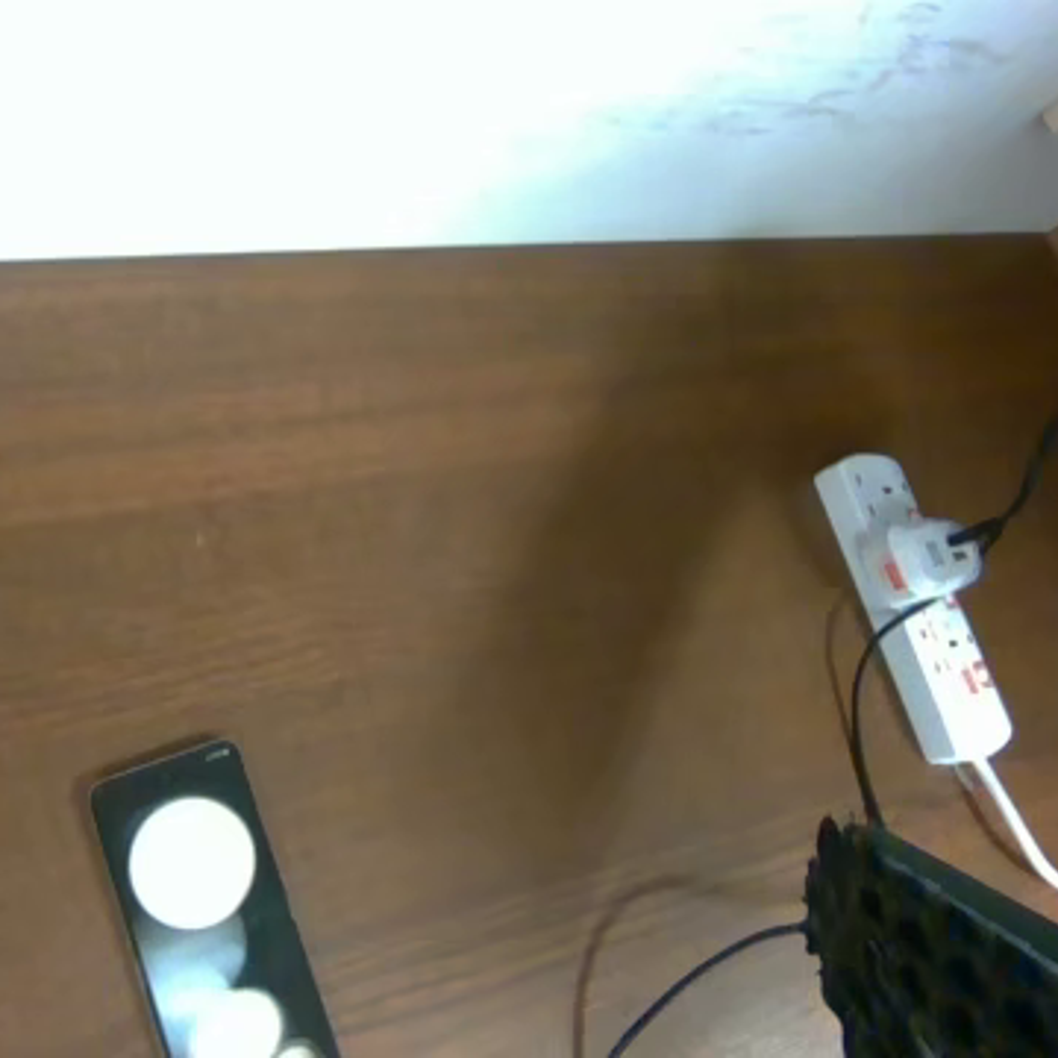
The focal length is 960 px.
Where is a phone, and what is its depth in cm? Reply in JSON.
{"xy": [224, 971], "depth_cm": 42.2}
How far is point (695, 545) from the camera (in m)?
0.61
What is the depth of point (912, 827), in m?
0.59
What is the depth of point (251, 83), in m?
0.44
